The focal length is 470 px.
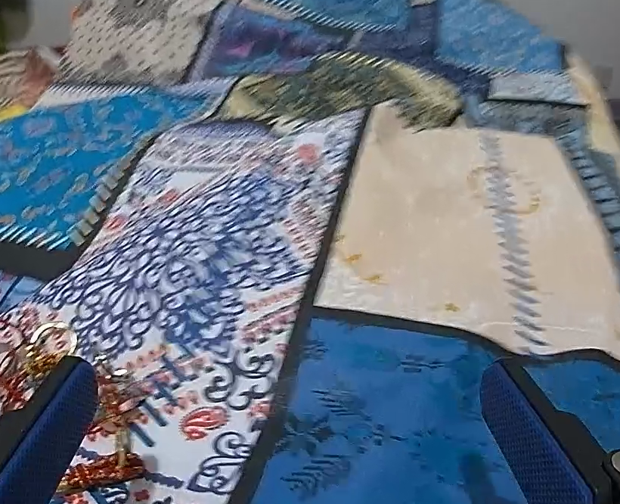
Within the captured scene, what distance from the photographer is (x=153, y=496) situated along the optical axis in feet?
0.41

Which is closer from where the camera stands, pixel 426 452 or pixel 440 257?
pixel 426 452

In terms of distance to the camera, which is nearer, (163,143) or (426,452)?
(426,452)

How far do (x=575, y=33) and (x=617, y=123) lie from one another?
341 millimetres

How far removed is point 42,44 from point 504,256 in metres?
1.88

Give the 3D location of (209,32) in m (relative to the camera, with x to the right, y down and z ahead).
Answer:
(-0.139, -0.310, 0.599)

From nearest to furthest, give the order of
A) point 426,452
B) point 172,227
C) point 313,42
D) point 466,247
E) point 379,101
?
point 426,452 → point 172,227 → point 466,247 → point 379,101 → point 313,42

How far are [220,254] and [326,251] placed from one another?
52 mm

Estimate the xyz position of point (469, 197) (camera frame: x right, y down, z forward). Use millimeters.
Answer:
(103, -35, 288)

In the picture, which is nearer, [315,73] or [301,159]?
[301,159]

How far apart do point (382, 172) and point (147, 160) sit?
172mm

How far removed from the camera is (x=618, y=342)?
0.19 m

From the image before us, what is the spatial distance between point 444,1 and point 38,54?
890mm

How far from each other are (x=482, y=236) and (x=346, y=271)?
3.77 inches

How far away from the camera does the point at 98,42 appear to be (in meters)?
0.57

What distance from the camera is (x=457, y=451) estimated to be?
0.14 metres

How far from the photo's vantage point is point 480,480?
134 millimetres

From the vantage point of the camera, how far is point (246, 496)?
125 millimetres

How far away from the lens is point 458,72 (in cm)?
54.4

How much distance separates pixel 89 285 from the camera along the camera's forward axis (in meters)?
0.20

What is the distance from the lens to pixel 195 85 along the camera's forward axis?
0.49m

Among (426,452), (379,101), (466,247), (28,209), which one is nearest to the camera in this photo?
(426,452)

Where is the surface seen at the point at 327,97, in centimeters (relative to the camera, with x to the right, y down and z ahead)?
(1.8, -15.3, 44.6)
